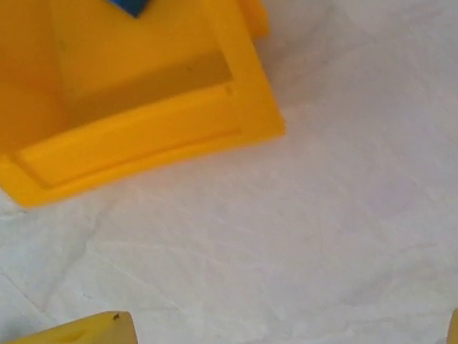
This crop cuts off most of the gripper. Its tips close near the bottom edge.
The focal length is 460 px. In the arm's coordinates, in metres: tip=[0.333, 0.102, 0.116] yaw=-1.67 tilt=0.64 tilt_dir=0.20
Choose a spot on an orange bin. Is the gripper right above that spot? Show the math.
Orange bin: pixel (67, 95)
Going straight down, the gripper lands at: (342, 279)
Gap right in the picture ≈ -0.134 m
Gap up in the picture ≈ 0.088 m
Picture right, in the arm's axes = (cos(yaw), sin(yaw)) = (cos(-1.67), sin(-1.67)) = (-0.099, -0.995)
Picture up, in the arm's axes = (-sin(yaw), cos(yaw)) = (0.995, -0.099)
Move = gap right · picture right + gap up · picture up = -0.134 · (-0.099, -0.995) + 0.088 · (0.995, -0.099) = (0.101, 0.125) m
Goal = tip + move = (0.333, 0.102) + (0.101, 0.125) = (0.434, 0.227) m
Length of the move = √(0.101² + 0.125²) = 0.161 m
Lined up (within 0.02 m)? 0.161 ≥ 0.02, so no
